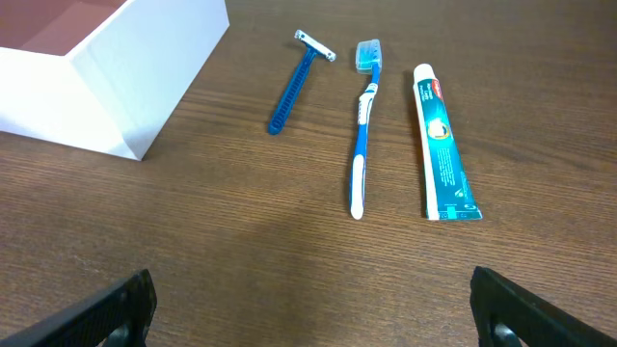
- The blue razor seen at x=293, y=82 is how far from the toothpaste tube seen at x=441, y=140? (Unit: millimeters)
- 134 mm or so.
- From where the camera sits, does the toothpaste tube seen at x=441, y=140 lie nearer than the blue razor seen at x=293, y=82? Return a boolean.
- True
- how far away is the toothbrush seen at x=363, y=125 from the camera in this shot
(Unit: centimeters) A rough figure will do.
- Maybe 25 cm.
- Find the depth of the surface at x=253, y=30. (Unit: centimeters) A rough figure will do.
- It's roughly 34 cm from the lens.
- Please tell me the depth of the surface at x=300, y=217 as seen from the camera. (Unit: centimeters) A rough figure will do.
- The depth is 21 cm.
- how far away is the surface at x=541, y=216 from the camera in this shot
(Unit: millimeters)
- Close to 215 mm.
